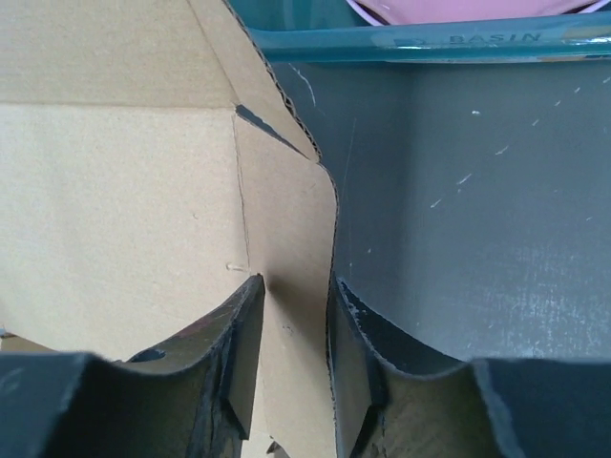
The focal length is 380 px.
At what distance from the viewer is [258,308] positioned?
108mm

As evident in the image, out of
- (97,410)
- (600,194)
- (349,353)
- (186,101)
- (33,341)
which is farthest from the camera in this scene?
(33,341)

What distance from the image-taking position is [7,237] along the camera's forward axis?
9.41 inches

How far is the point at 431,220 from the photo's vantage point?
9.44 inches

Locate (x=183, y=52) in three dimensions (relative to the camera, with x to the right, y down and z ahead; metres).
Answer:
(-0.041, -0.061, 0.126)

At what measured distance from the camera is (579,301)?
0.209 metres

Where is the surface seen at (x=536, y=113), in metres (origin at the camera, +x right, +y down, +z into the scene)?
(0.136, -0.070, 0.219)

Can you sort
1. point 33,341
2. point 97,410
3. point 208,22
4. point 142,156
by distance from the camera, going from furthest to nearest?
point 33,341 → point 142,156 → point 208,22 → point 97,410

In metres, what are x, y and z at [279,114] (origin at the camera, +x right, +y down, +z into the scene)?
(-0.008, -0.037, 0.118)

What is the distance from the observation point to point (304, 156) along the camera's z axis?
4.68 inches

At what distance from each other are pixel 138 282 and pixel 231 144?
0.103 metres

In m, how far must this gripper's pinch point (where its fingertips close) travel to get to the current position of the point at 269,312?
0.019

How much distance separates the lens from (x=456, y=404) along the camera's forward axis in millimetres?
34

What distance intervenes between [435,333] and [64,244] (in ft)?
0.758

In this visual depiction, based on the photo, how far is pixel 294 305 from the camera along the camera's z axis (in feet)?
0.472

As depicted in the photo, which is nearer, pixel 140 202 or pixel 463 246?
pixel 140 202

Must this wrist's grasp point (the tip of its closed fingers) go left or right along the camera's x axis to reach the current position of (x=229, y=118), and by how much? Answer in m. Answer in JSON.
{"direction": "left", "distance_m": 0.024}

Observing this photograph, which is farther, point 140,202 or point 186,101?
point 140,202

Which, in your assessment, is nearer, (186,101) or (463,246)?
(186,101)

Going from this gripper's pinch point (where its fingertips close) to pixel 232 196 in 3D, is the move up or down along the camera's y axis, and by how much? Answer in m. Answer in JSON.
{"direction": "up", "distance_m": 0.034}

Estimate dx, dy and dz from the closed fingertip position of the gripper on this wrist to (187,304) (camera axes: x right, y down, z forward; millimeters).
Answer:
(-55, 16, 37)

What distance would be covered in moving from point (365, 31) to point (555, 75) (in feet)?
0.406

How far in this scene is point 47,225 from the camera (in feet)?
0.701

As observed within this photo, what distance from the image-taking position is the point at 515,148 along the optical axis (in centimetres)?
22.3

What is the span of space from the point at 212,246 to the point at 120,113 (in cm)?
6.8

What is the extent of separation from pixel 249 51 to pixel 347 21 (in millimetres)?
169

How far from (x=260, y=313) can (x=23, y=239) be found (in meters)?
0.202
